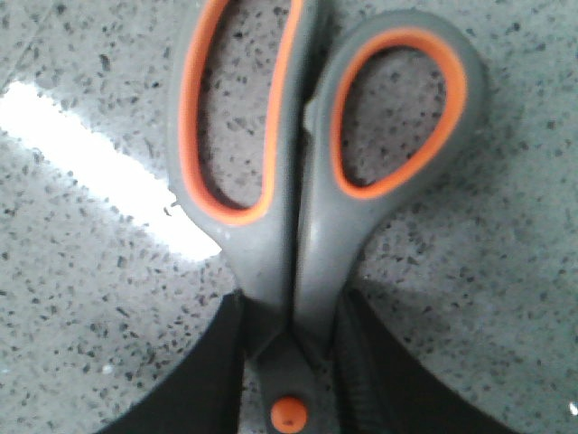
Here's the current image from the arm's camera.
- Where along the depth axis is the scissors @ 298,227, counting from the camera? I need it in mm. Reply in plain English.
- That's 119 millimeters.
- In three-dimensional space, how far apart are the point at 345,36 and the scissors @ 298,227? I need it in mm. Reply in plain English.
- That's roughly 50 millimeters.
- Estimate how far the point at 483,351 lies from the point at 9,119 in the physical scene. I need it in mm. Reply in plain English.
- Approximately 149 millimeters.
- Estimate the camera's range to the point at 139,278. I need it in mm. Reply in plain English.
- Maybe 127 millimeters.
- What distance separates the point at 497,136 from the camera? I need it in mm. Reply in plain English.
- The point at 497,136 sits about 123 millimeters away.
